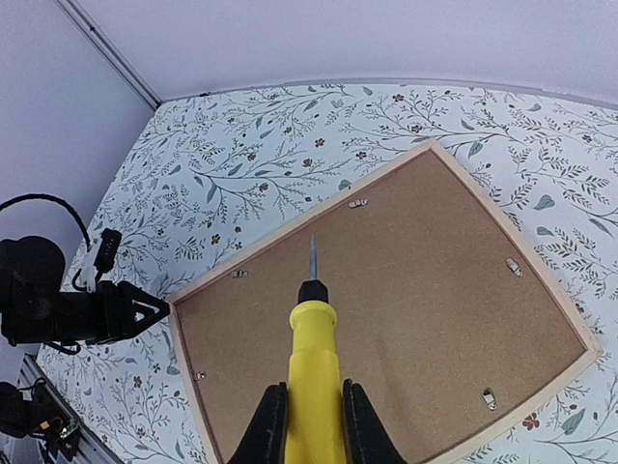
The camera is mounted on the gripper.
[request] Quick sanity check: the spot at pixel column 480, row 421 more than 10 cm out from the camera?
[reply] yes
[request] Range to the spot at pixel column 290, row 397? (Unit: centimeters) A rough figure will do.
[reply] 9 cm or so.
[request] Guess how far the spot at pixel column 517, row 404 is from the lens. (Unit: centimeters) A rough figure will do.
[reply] The spot at pixel column 517, row 404 sits about 24 cm away.
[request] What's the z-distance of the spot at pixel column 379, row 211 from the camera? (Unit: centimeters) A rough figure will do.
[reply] It's 39 cm away.
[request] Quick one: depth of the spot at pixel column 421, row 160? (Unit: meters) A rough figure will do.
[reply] Depth: 0.40 m.
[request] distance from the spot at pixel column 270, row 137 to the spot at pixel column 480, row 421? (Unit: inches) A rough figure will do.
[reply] approx 20 in
